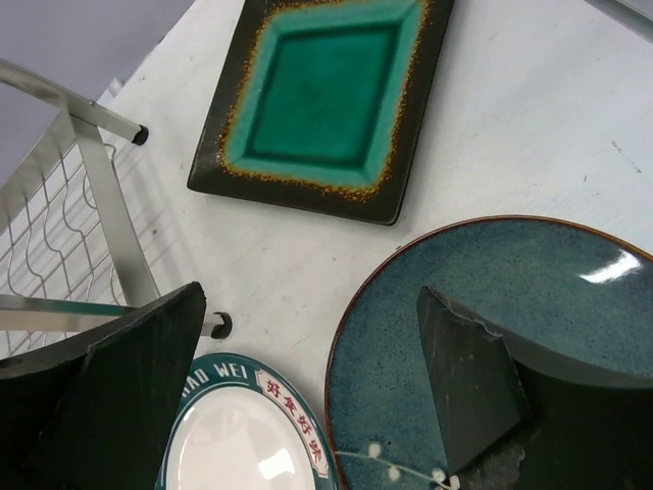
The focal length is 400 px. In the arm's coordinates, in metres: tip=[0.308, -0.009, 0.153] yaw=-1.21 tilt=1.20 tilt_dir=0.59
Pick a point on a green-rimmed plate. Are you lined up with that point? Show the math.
Green-rimmed plate: pixel (246, 433)
Spot straight below the gripper: (422, 321)
Offset right in the image ≈ -0.146 m
Offset up in the image ≈ -0.083 m
Image right, in the arm's axes = (cos(yaw), sin(yaw)) = (cos(-1.21), sin(-1.21)) = (0.353, -0.936)
Image up, in the arm's axes = (-sin(yaw), cos(yaw)) = (0.936, 0.353)
Move = offset right × image right + offset up × image up = -0.146 × (0.353, -0.936) + (-0.083) × (0.936, 0.353) = (-0.129, 0.107) m
Target = tip + move = (0.308, -0.009) + (-0.129, 0.107) = (0.179, 0.098) m
Distance to move = √((-0.129)² + 0.107²) = 0.168 m
Lined up (within 0.02 m)? 0.168 ≥ 0.02, so no
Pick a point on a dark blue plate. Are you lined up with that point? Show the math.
Dark blue plate: pixel (561, 283)
Spot straight below the gripper: (422, 321)
Offset right in the image ≈ 0.082 m
Offset up in the image ≈ 0.017 m
Image right, in the arm's axes = (cos(yaw), sin(yaw)) = (cos(-1.21), sin(-1.21)) = (0.353, -0.936)
Image up, in the arm's axes = (-sin(yaw), cos(yaw)) = (0.936, 0.353)
Move = offset right × image right + offset up × image up = 0.082 × (0.353, -0.936) + 0.017 × (0.936, 0.353) = (0.045, -0.071) m
Target = tip + move = (0.308, -0.009) + (0.045, -0.071) = (0.353, -0.080) m
Distance to move = √(0.045² + (-0.071)²) = 0.084 m
Lined up (within 0.02 m)? 0.084 ≥ 0.02, so no
